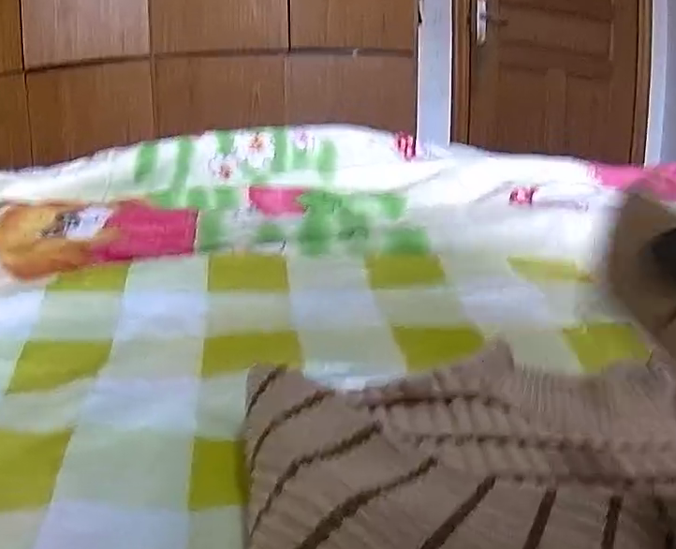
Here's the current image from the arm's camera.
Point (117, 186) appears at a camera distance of 841 millimetres.
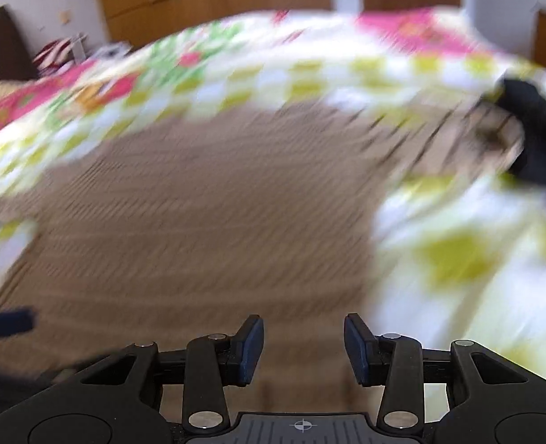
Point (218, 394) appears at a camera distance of 64 millimetres.
